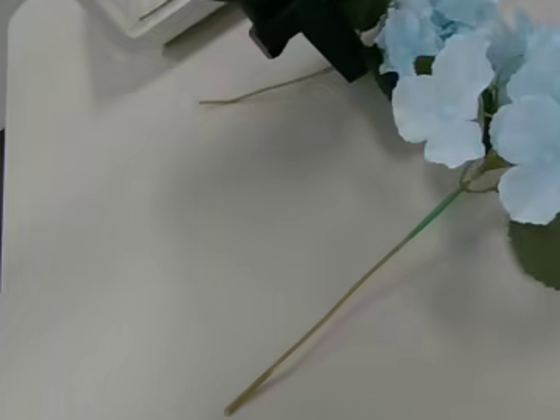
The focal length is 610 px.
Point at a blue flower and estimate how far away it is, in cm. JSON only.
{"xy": [444, 111], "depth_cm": 30.8}
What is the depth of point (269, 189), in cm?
48.1
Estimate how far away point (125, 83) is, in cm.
66.9
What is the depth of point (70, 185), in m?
0.605
